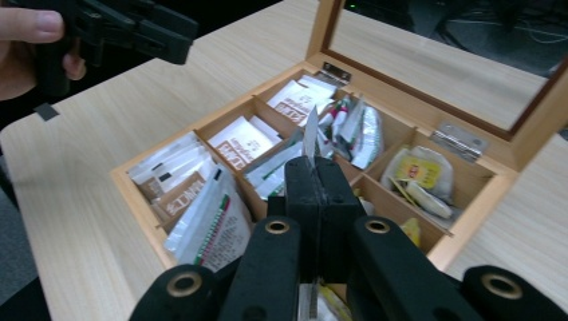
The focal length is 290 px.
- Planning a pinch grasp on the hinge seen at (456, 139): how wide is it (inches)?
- The hinge seen at (456, 139) is roughly 0.7 inches across.
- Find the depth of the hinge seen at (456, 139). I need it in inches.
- The estimated depth of the hinge seen at (456, 139) from the camera is 9.3 inches.
